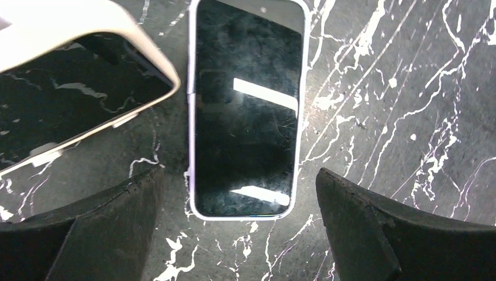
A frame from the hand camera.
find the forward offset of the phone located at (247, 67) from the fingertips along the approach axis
59 mm
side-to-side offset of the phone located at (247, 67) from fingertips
5 mm to the right
